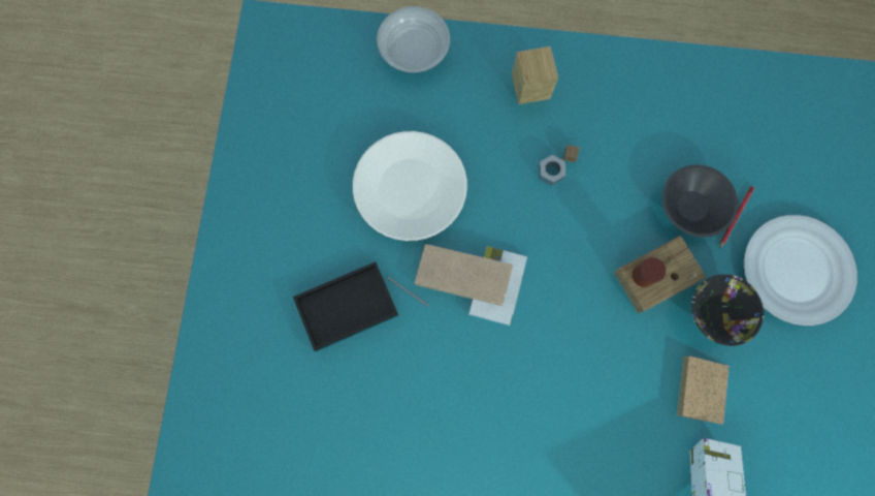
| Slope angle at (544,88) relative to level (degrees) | 90 |
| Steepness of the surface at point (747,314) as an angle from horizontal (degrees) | 57 |
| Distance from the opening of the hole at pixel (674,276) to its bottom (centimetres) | 1.5 |
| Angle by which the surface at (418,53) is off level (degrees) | 0 |
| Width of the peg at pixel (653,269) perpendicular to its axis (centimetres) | 3.6 |
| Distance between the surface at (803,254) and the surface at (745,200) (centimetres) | 11.7 |
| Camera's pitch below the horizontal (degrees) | 77 |
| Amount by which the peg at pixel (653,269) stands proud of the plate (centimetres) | 4.4 |
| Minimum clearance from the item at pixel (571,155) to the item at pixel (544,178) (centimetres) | 0.9 |
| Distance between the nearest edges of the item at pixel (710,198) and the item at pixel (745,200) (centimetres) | 2.2 |
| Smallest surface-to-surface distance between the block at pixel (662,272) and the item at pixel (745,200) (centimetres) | 5.4 |
